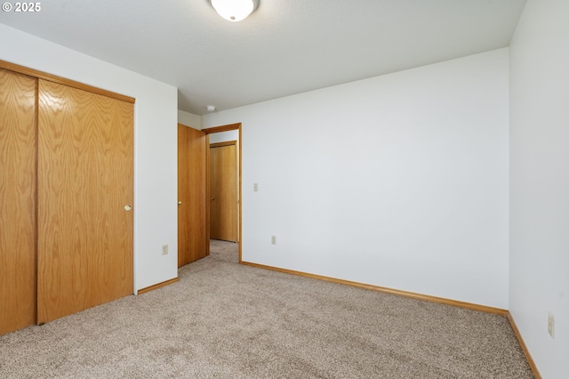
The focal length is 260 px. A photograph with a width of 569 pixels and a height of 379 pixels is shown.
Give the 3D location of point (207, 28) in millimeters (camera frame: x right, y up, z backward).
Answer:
(-571, 1199, -1958)

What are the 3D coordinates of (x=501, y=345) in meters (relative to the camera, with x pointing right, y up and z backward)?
(1.51, -1.08, -1.83)

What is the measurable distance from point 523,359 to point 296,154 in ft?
8.84

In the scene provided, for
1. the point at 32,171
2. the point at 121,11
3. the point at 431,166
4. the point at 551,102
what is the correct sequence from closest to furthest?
the point at 551,102 → the point at 121,11 → the point at 32,171 → the point at 431,166

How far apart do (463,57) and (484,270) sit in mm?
1937

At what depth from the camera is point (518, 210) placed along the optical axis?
196 cm

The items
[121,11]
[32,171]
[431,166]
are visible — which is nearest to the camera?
[121,11]

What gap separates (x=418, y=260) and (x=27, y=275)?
3.42 meters

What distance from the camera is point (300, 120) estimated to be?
338 centimetres

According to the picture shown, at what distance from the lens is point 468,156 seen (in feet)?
7.88

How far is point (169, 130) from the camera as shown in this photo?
3090mm

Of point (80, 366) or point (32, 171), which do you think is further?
point (32, 171)

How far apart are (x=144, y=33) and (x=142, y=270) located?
2246 millimetres

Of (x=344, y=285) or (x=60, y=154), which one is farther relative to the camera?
(x=344, y=285)

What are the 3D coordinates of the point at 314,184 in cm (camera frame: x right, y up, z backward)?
(37, 6, -328)

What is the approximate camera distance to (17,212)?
6.66 feet

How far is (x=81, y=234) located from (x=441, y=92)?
3599 mm

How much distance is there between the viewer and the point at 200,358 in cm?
170

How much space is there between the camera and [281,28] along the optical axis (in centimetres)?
198

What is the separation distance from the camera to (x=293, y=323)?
2.15 meters

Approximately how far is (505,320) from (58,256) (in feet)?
12.4

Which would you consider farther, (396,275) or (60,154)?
(396,275)

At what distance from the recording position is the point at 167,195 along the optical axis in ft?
10.1
